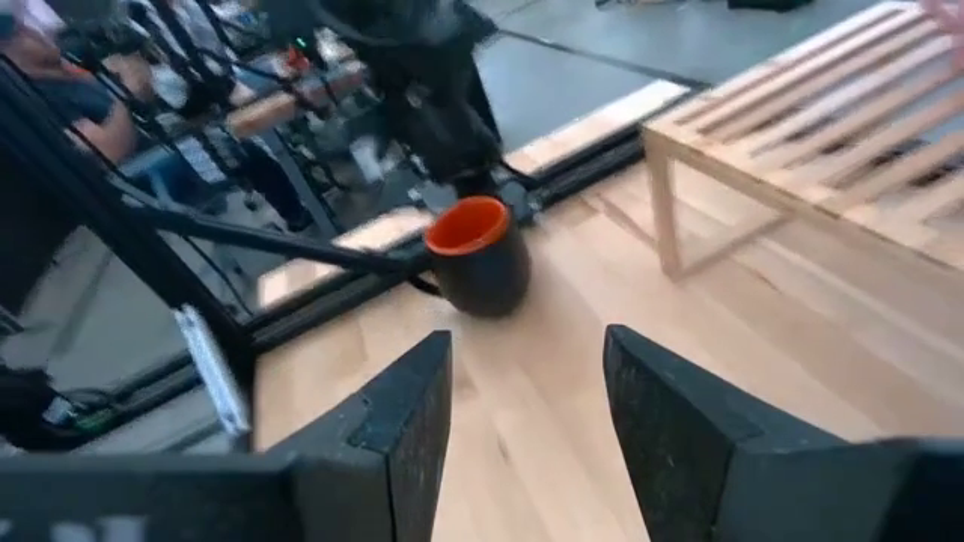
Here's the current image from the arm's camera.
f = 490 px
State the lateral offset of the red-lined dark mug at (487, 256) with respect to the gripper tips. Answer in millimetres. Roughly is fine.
5 mm to the left.

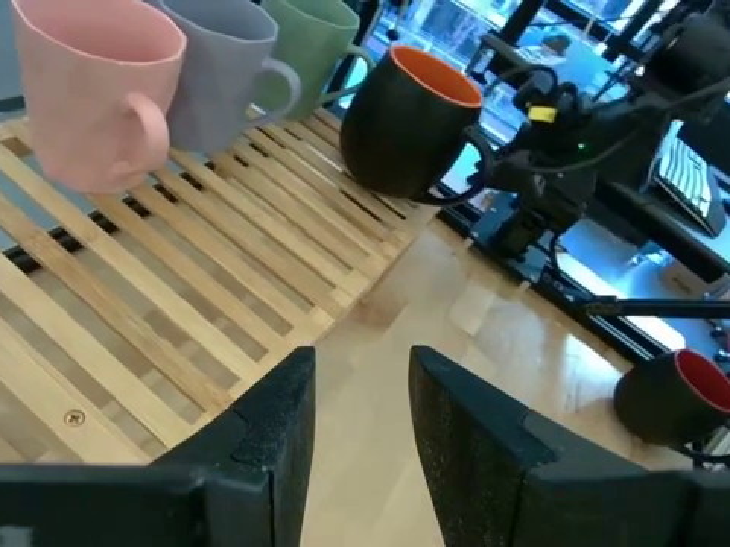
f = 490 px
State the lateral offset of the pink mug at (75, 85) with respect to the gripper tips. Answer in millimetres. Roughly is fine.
135 mm to the left.

